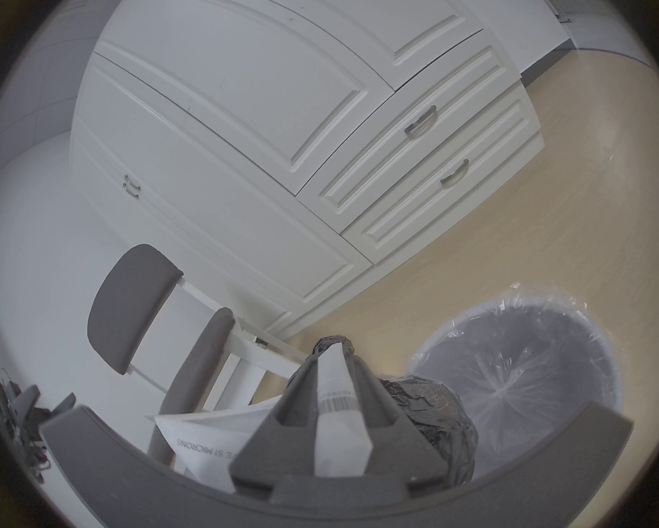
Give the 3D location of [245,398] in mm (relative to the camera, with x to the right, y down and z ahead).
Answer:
(-113, 179, 203)

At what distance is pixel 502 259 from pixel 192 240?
103.9 centimetres

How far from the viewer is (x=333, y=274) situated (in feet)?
2.351

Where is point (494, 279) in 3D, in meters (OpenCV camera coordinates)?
(0.403, 0.040, 0.357)

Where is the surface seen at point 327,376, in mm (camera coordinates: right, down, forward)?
(-1, 48, 72)

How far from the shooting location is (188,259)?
70.9 cm

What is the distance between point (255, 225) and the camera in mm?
599

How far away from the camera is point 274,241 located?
24.90 inches

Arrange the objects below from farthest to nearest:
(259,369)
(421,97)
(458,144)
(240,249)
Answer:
(240,249) > (458,144) > (421,97) > (259,369)

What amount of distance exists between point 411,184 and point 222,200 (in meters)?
0.598

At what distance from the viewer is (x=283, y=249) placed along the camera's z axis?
652 millimetres

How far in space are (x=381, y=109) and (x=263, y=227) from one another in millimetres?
495

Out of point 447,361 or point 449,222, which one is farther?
point 449,222

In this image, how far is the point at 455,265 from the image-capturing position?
0.480 meters

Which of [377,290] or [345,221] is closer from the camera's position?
[345,221]

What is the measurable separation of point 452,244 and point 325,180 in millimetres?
445

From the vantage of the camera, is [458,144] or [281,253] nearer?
[458,144]

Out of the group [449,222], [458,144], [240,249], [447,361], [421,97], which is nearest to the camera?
[447,361]

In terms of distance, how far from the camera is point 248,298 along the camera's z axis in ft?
2.726

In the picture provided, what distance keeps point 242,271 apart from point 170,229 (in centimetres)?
36.2

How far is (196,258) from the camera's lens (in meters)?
0.704

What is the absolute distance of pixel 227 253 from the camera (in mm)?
678

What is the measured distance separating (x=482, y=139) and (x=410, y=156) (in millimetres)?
244
